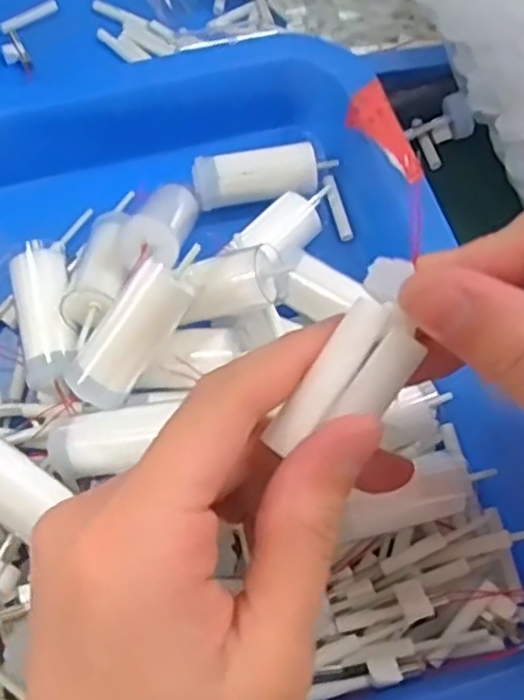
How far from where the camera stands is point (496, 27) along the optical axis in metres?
0.290

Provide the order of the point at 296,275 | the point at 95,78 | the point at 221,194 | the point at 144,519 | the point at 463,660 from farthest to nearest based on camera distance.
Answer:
the point at 95,78, the point at 221,194, the point at 296,275, the point at 463,660, the point at 144,519

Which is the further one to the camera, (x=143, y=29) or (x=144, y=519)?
(x=143, y=29)

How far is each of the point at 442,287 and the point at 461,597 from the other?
0.366 ft

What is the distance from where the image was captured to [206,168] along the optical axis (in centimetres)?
28.6

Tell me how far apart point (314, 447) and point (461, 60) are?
0.225 m

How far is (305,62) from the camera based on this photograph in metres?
0.301

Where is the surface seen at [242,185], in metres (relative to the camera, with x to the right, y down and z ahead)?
(-0.008, -0.065, 0.289)

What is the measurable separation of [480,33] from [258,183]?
0.353ft

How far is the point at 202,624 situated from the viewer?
0.133 m

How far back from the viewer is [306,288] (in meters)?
0.256

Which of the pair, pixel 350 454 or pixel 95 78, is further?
pixel 95 78

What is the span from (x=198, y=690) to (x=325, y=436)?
0.055 metres

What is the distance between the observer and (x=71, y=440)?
22.5cm

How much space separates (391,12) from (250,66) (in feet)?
0.344

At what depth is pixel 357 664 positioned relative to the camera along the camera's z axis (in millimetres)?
207

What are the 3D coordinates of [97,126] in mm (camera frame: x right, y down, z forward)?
(-71, -96, 312)

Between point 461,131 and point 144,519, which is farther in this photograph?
point 461,131

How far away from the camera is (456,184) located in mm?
353

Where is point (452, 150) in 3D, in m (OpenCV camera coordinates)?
(0.091, -0.095, 0.349)

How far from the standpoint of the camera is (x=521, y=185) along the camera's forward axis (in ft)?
0.984

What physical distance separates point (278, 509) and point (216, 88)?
22.0cm

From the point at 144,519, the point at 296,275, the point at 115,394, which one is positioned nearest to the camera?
the point at 144,519
